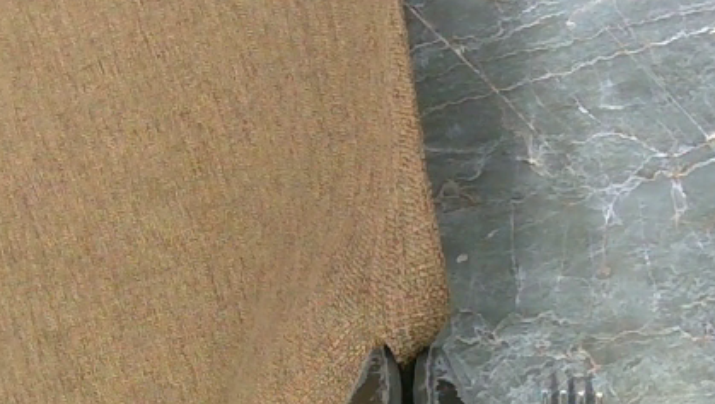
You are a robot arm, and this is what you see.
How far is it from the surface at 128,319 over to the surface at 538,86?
Around 16 cm

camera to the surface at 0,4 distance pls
Around 30 cm

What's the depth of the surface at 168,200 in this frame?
Around 26 cm

